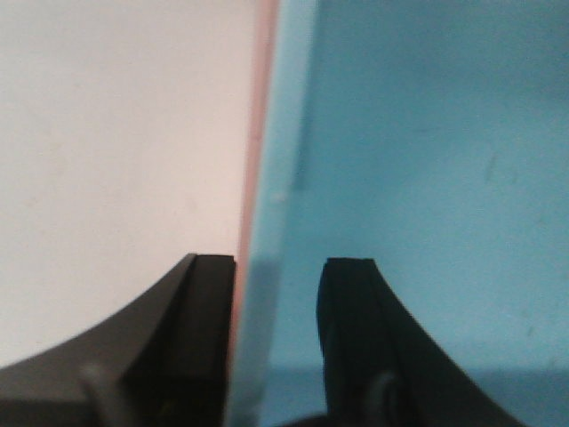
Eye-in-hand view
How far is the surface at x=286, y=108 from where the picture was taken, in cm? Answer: Roughly 20.4 cm.
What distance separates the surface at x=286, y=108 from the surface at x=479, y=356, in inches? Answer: Roughly 6.2 in.
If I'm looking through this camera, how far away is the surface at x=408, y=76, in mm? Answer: Roughly 195 mm.
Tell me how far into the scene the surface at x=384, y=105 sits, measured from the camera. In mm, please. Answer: Roughly 198 mm.
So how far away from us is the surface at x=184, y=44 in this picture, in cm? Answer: Roughly 20.6 cm.
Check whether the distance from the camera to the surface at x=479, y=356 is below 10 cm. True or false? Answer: False.
